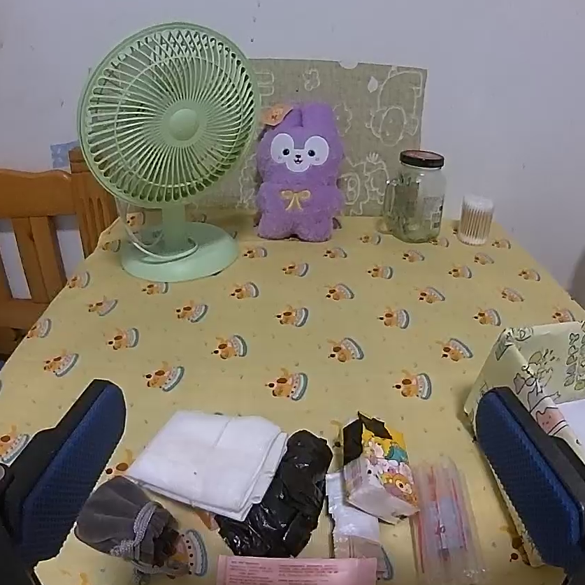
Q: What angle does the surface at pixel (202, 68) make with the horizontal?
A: ~86°
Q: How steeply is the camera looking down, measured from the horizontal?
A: ~30°
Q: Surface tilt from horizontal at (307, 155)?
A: ~53°
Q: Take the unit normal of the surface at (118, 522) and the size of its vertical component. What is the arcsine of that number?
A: ~78°
